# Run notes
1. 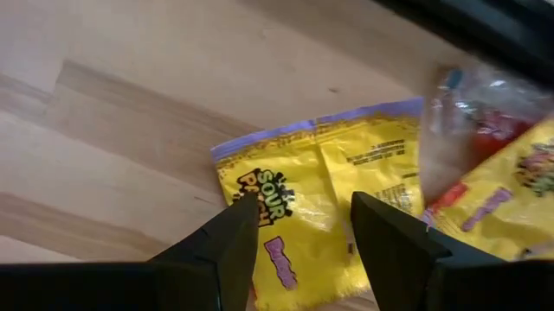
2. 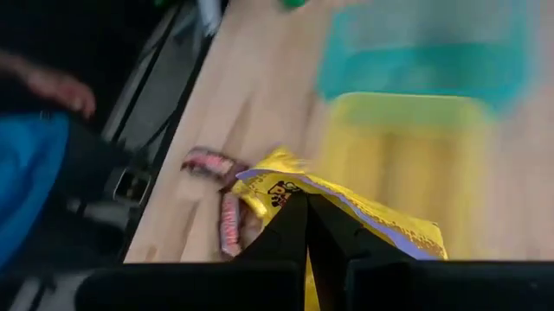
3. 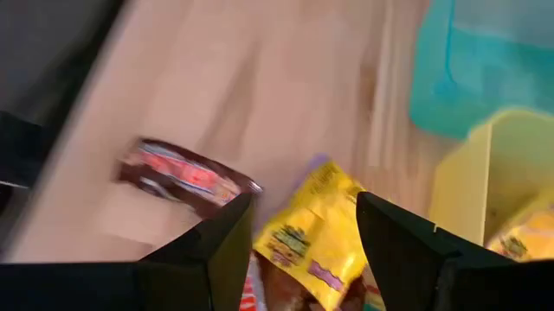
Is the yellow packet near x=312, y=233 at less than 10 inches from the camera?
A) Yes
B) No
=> A
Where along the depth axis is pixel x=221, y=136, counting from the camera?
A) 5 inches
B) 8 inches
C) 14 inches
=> B
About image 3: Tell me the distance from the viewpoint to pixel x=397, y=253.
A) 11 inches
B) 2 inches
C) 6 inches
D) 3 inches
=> D
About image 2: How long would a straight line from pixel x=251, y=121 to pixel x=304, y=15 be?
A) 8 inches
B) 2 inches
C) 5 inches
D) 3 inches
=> A
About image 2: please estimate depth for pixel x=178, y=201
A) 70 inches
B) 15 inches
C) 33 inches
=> B
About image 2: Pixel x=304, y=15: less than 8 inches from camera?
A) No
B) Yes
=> A
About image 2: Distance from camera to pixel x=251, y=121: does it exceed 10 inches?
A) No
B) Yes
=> B
